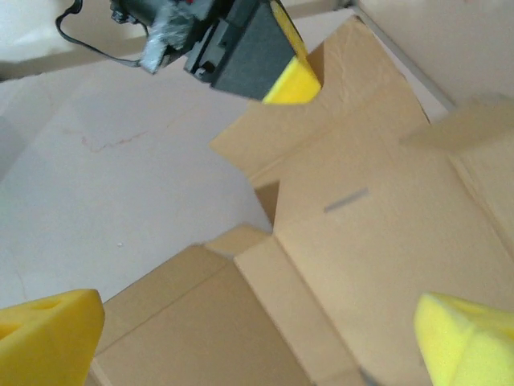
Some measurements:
[request] If the gripper were to line up with the cardboard box @ 389,207, would it shift left or right?
[reply] right
[request] In the direction the gripper is pointing, how far off is the cardboard box @ 389,207?
[reply] 0.125 metres
